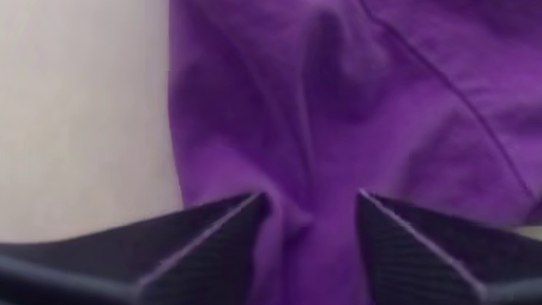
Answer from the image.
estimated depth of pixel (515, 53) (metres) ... 0.127
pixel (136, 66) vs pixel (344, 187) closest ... pixel (344, 187)
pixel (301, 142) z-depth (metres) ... 0.131
